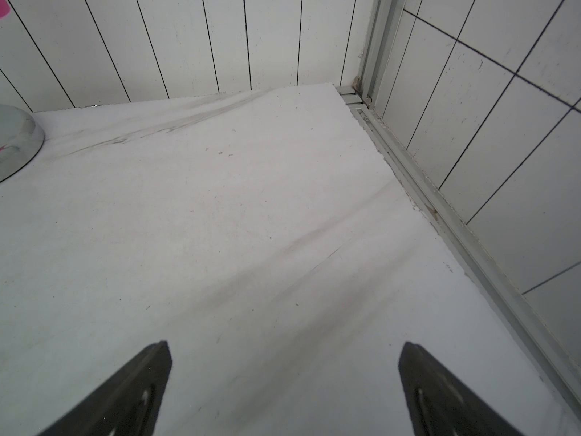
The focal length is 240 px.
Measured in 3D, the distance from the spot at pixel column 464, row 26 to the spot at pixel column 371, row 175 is 0.189 m.
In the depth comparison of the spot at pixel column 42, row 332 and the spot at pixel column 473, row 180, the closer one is the spot at pixel column 42, row 332.
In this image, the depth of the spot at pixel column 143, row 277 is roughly 0.195 m.
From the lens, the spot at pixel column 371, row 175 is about 0.279 m away.
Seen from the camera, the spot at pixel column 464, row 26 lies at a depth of 0.278 m.
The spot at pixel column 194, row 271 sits 0.199 m from the camera.
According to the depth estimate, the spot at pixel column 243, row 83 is 0.388 m from the camera.
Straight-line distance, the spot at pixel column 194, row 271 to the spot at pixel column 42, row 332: 0.105 m.
